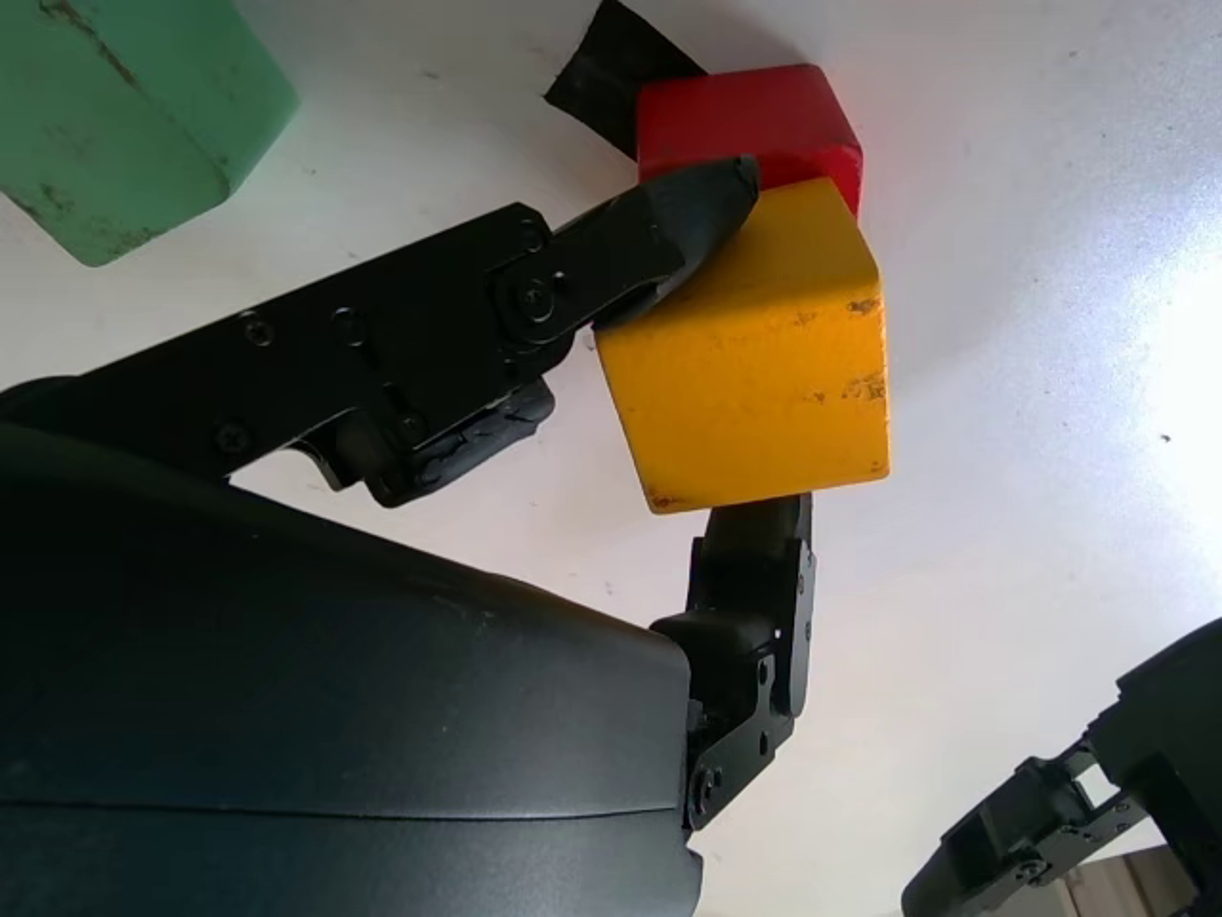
1. Horizontally in the photo, is the path from the green block near (142, 106) to the red block near (778, 115) to the right or to the left?
right
2. Is the width of the yellow block near (749, 386) greater than 3 in?
nope
3. Across the image, toward the green block near (142, 106), which way does the yellow block near (749, 386) need to go? Left or right?
left
4. As the frame is displayed, does the yellow block near (749, 386) sit down or up from the green block near (142, 106)?
down
5. Vertical direction only, in the image: which way is the yellow block near (749, 386) from the red block near (778, 115), up or down?
down
